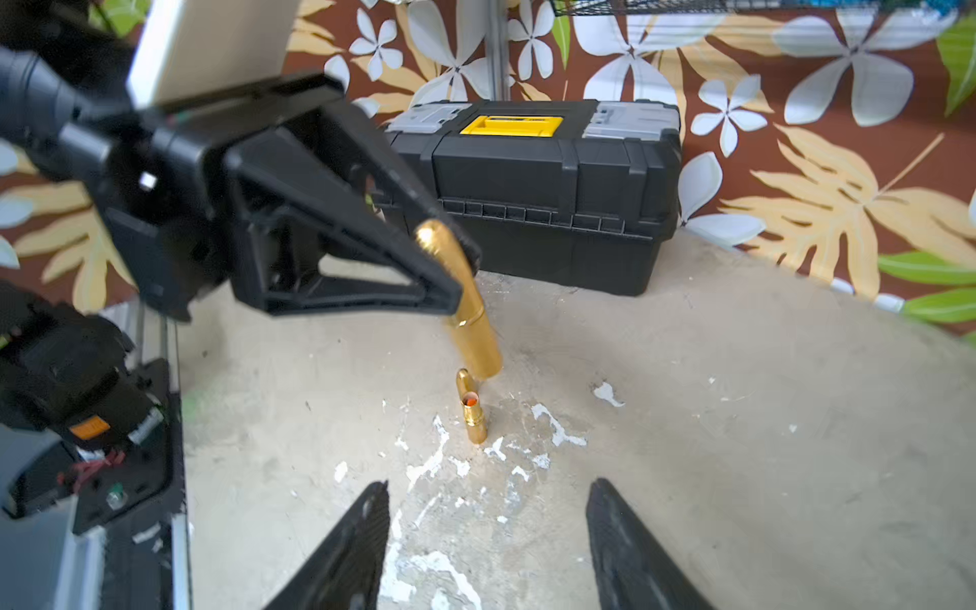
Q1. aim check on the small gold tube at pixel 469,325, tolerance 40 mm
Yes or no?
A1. yes

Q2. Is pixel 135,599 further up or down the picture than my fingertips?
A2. Pixel 135,599 is further down in the picture.

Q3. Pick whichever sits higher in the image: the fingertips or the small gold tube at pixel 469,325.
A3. The small gold tube at pixel 469,325 is higher in the image.

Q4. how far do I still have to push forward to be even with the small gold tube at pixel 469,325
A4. About 2.5 in along the axis.

